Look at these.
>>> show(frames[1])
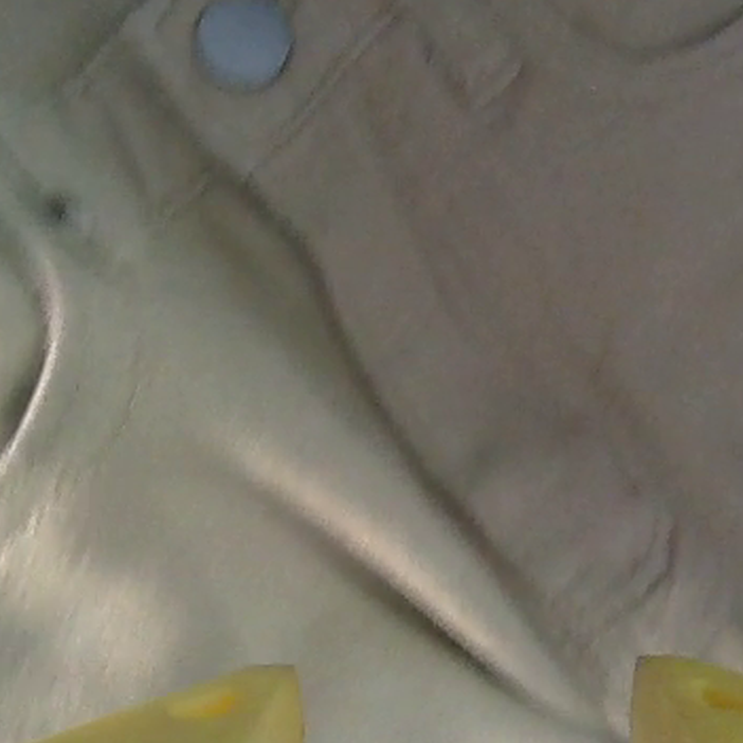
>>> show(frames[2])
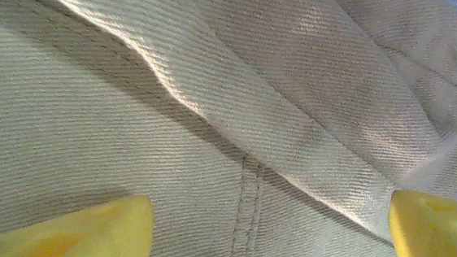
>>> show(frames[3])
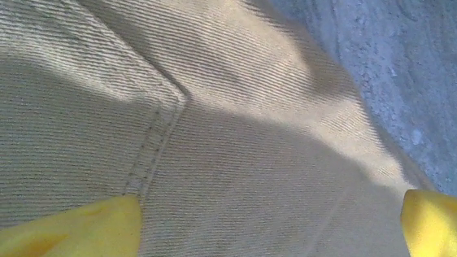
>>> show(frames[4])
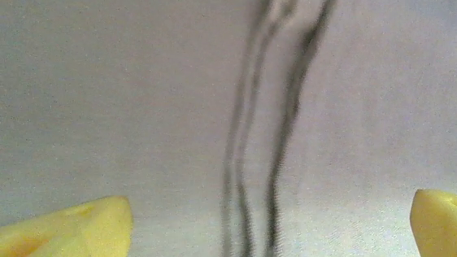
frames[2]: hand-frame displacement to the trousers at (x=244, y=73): 1 cm to the left / 3 cm up / 2 cm forward
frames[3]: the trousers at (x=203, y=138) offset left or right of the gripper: 3 cm to the left
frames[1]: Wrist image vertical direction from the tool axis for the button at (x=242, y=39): up
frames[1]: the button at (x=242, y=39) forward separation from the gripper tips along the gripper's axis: 12 cm
